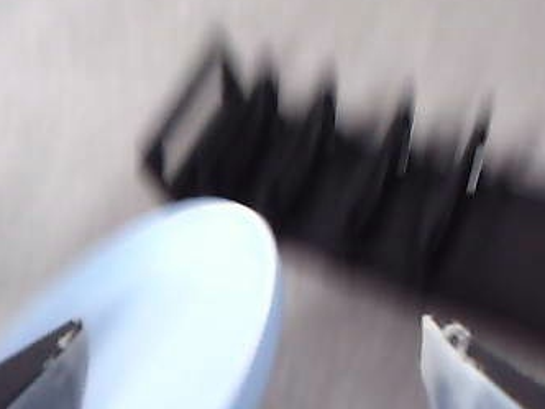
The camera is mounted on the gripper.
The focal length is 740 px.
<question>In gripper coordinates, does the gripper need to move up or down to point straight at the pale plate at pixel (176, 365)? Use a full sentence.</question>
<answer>To aim directly at the pale plate at pixel (176, 365), the end effector must shift, in its own frame, down.</answer>
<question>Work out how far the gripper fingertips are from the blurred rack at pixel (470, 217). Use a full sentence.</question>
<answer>The blurred rack at pixel (470, 217) lies roughly 0.405 m from the fingertips.</answer>
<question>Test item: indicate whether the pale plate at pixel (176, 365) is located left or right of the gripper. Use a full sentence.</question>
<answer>To reach the pale plate at pixel (176, 365), the hand has to go left.</answer>
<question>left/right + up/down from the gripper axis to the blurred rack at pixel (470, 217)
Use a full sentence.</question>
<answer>To line the gripper up with the blurred rack at pixel (470, 217) in its own frame, it should move 0.141 m to the right and 0.127 m down.</answer>
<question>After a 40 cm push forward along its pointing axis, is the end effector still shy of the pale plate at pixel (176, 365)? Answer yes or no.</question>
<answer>no</answer>
